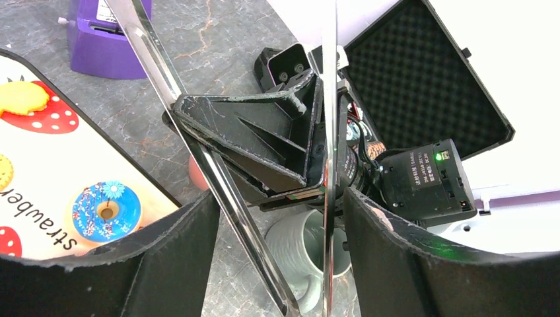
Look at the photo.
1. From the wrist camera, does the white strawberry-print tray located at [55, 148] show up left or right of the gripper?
left
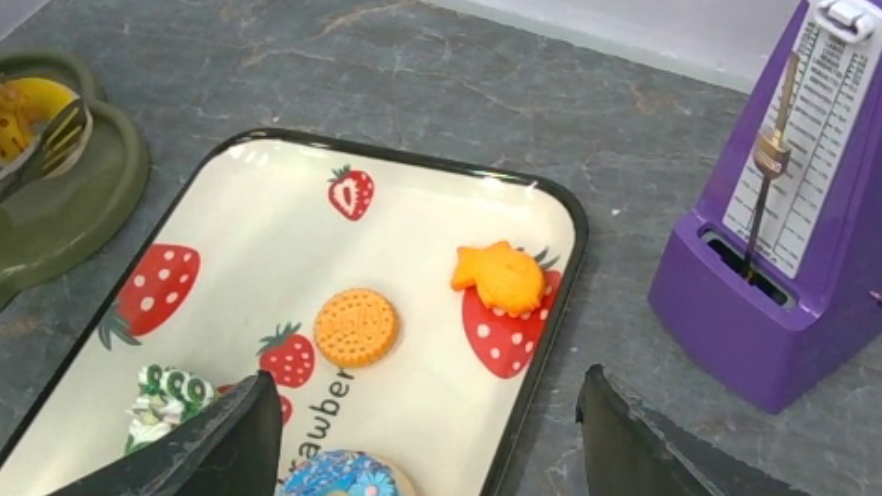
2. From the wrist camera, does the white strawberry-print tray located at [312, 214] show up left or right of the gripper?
left
